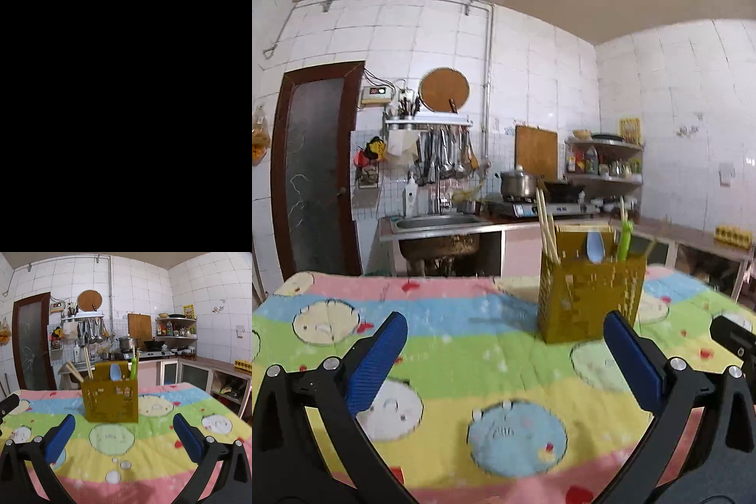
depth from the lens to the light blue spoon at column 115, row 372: 36.1 cm
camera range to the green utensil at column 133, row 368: 34.5 cm
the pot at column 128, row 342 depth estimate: 141.5 cm
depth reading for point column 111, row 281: 142.6 cm
